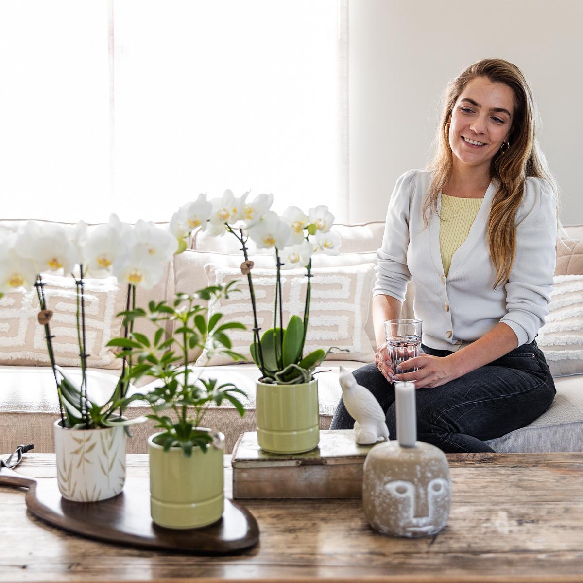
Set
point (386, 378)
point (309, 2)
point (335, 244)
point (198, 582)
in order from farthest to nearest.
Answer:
point (309, 2) → point (386, 378) → point (335, 244) → point (198, 582)

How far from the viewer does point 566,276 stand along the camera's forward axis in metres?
2.20

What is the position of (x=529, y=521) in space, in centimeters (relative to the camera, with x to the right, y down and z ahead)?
(35, 34, 97)

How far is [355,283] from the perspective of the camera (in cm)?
232

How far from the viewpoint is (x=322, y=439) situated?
1157 mm

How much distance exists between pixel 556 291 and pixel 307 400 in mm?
1413

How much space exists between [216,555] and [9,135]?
9.23 ft

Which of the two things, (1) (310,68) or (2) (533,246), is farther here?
(1) (310,68)

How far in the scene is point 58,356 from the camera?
2.28m

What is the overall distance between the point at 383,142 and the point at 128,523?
250 cm

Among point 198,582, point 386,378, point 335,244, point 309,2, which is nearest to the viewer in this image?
point 198,582

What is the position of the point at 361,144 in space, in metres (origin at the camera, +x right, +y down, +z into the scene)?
(0.33, -0.70, 3.11)

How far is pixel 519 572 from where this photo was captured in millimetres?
809

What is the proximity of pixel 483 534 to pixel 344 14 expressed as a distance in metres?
2.63

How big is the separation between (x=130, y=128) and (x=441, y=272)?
1868 millimetres

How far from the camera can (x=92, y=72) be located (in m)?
3.09

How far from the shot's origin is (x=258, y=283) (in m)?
2.29

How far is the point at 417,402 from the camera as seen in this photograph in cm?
160

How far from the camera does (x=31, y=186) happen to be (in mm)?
3139

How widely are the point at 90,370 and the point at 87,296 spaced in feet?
0.88

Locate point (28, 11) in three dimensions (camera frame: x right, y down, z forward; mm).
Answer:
(-1247, -1327, 3100)

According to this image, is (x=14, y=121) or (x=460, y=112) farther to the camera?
(x=14, y=121)

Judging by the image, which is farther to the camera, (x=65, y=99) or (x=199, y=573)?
(x=65, y=99)
